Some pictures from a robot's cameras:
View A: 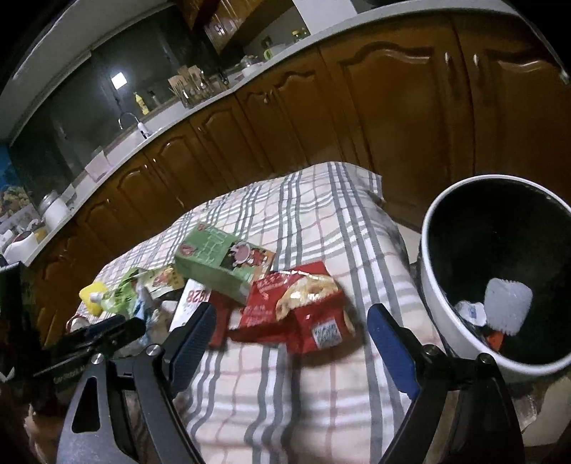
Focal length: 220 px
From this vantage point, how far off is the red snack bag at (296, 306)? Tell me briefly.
Approximately 13.3 cm.
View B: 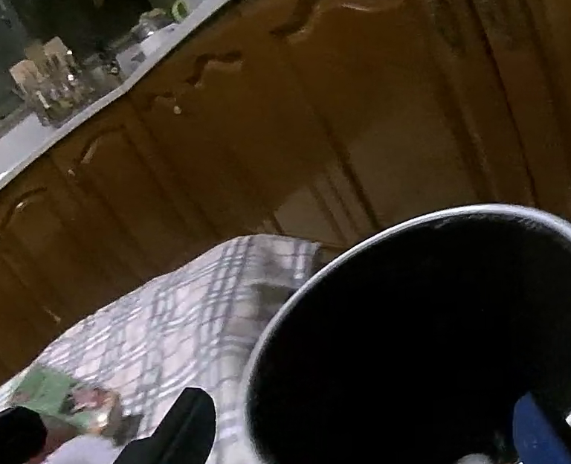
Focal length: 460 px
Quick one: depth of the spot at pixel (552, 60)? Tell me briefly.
Around 42.8 cm.
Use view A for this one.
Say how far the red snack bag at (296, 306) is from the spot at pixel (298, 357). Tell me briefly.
About 4.8 cm.
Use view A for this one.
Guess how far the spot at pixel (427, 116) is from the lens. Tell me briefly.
41.2 cm, roughly.
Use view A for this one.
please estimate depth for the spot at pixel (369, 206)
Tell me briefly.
I'd estimate 23.2 cm.
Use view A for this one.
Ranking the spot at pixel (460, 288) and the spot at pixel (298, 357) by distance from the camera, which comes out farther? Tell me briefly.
The spot at pixel (460, 288) is deeper.
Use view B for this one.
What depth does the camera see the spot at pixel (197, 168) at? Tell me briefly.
It's 150.3 cm away.
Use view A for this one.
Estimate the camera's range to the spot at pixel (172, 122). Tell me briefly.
It's roughly 108.7 cm from the lens.
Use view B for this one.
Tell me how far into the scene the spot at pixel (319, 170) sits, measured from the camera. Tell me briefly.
Its depth is about 96.6 cm.
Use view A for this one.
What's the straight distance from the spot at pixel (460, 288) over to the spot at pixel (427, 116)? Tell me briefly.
roughly 45.4 cm
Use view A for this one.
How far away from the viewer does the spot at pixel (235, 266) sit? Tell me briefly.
Depth: 19.1 cm.
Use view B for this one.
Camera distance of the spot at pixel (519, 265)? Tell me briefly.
About 25.5 cm from the camera.
